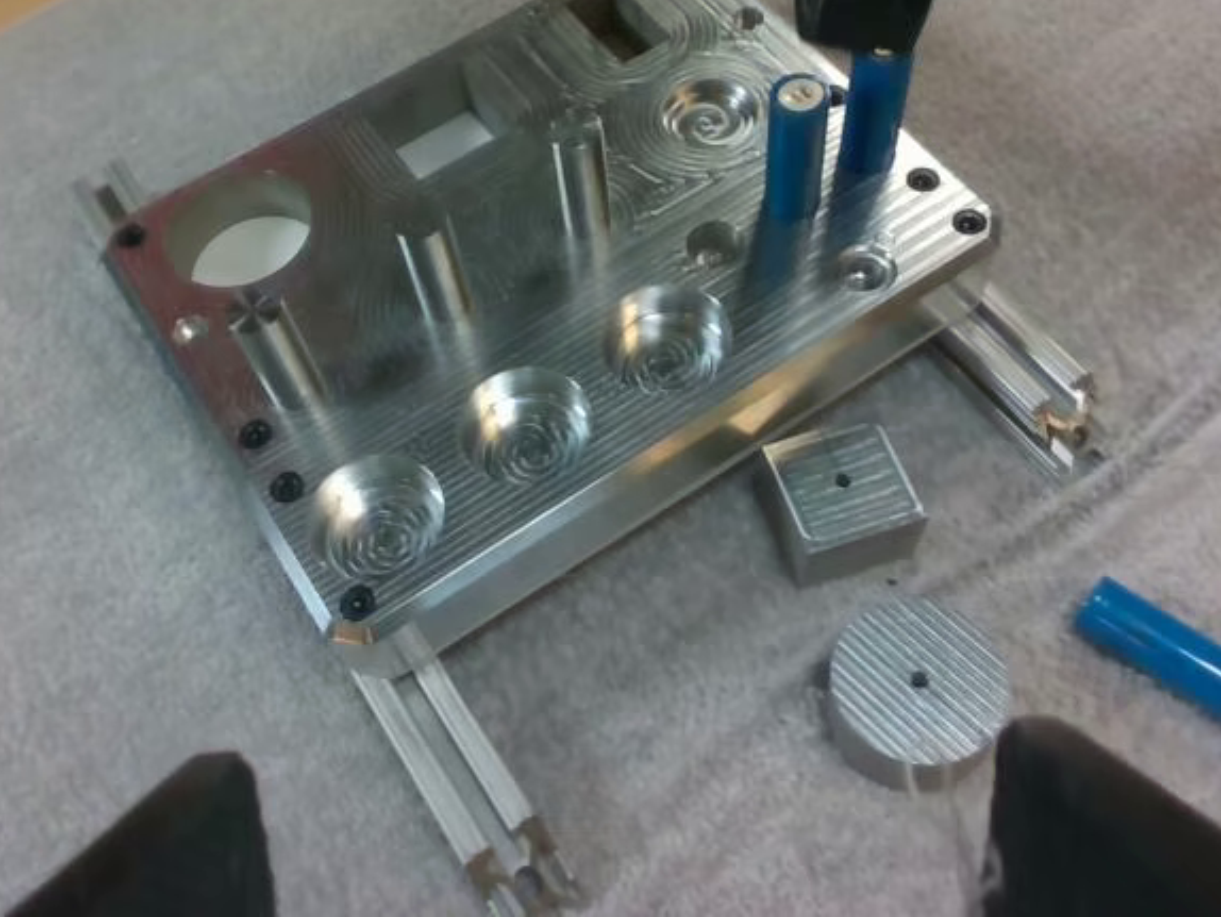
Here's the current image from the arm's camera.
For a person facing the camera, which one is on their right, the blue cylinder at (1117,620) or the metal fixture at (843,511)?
The metal fixture

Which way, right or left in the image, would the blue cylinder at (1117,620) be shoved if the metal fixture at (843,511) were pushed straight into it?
Right

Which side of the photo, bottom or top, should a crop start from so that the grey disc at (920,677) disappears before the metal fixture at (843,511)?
Bottom

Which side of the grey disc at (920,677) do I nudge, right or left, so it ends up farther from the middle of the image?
Left

